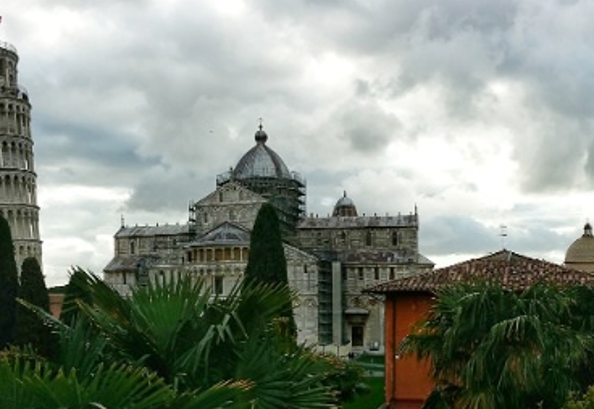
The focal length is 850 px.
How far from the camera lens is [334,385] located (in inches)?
299

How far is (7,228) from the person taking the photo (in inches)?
1575

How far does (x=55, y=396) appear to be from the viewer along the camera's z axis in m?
4.77

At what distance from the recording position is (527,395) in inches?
404

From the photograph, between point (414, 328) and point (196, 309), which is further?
point (414, 328)

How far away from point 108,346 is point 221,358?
0.79 metres

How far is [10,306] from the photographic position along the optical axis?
127 feet

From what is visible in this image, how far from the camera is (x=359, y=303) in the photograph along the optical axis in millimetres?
67918

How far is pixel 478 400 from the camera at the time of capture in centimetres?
1040

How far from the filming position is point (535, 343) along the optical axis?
416 inches

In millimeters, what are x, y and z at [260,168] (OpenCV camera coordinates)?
(-2975, -2949, 75002)

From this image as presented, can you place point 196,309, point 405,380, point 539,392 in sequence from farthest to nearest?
point 405,380 > point 539,392 > point 196,309

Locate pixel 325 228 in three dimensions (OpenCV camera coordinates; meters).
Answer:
(2.53, 2.17, 74.54)

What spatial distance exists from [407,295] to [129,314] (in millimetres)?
16001

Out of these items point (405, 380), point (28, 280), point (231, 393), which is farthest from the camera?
point (28, 280)

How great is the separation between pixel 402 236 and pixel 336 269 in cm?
886

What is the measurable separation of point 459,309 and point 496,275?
954 cm

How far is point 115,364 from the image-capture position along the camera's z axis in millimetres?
5401

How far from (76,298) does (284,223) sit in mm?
65200

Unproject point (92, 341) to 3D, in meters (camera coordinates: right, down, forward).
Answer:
(-1.37, 0.94, 5.94)

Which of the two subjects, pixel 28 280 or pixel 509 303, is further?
pixel 28 280

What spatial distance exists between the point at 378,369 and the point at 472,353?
1504 inches

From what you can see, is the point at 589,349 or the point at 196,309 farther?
the point at 589,349
